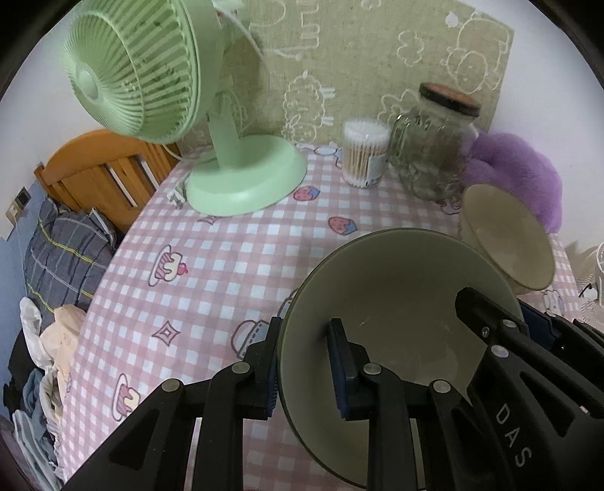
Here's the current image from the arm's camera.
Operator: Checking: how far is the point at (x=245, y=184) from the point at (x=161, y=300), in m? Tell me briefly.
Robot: 0.163 m or so.
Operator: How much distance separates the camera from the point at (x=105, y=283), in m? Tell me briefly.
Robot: 0.218 m, roughly.
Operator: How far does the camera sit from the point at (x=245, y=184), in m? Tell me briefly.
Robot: That's 0.260 m.
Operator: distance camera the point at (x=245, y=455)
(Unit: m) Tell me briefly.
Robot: Somewhere near 0.131 m.
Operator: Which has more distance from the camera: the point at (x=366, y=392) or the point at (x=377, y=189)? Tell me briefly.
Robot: I think the point at (x=377, y=189).
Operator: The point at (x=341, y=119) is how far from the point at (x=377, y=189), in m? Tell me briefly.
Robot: approx 0.129 m
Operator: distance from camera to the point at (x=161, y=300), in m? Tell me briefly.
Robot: 0.205 m or so.
